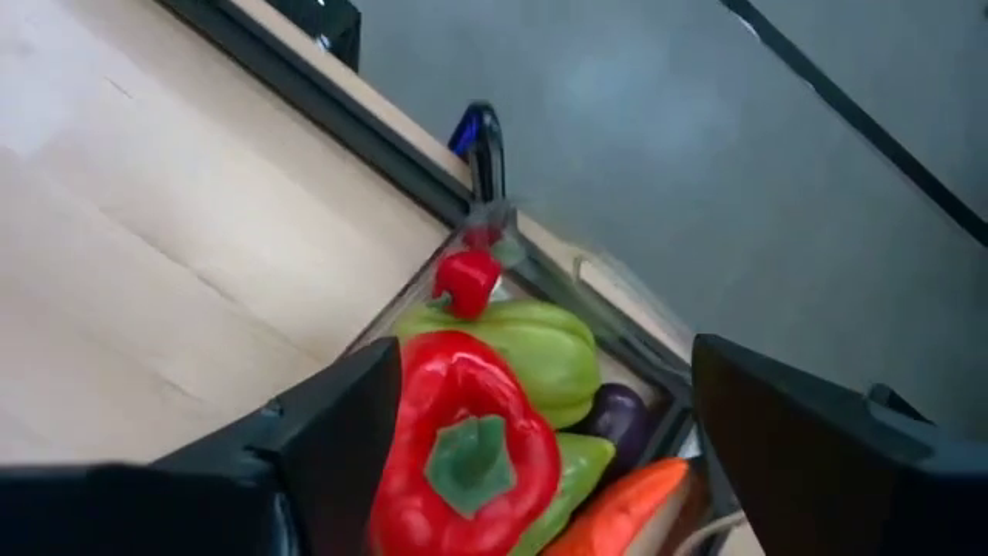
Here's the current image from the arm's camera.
Along where the gripper points, the separation between its tips and the purple eggplant at (618, 416) is 13.9 centimetres.
The left-right offset of the purple eggplant at (618, 416) with respect to the end effector is 5.8 centimetres to the right.
Looking down the gripper's axis, the fingertips are behind the red pepper at (459, 437) by 4.0 centimetres.
